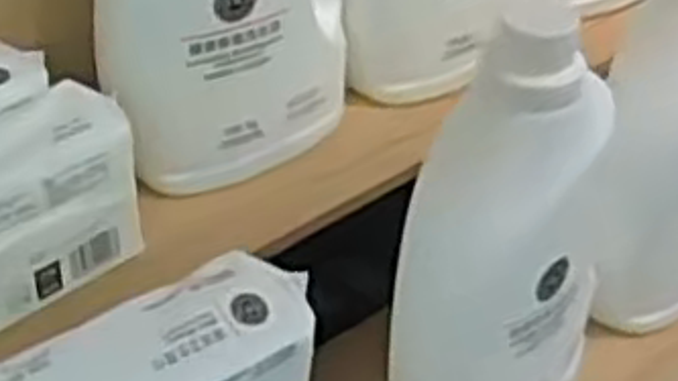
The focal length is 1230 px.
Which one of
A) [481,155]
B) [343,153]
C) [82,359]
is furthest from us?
[343,153]

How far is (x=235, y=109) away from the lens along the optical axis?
0.84 metres

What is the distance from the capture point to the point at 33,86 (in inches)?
31.12

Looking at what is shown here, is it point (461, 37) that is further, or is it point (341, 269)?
point (341, 269)

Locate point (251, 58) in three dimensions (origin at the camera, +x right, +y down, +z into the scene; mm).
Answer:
(-59, -89, 825)

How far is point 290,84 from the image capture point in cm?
86.2

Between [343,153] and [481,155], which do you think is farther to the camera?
[343,153]

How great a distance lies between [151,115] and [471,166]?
21.7cm

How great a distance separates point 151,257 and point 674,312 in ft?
1.35

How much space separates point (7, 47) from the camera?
81.8cm

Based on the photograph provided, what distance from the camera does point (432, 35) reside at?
94.3 cm

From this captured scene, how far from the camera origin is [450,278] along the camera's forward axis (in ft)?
2.49

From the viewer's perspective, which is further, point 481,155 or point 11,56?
point 11,56

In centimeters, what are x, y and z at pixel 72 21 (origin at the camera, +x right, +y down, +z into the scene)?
(-19.0, -12.1, 86.5)

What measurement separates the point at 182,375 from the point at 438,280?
0.619ft

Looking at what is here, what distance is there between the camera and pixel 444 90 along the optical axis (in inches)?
38.22

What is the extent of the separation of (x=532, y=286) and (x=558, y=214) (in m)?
0.05

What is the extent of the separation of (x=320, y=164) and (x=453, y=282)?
0.615ft

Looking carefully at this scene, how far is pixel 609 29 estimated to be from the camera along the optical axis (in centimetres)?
109.6

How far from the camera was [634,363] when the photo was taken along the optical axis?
0.93 metres

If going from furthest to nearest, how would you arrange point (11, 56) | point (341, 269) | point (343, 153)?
point (341, 269)
point (343, 153)
point (11, 56)

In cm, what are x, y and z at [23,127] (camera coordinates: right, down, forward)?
(-19.7, -3.9, 75.5)
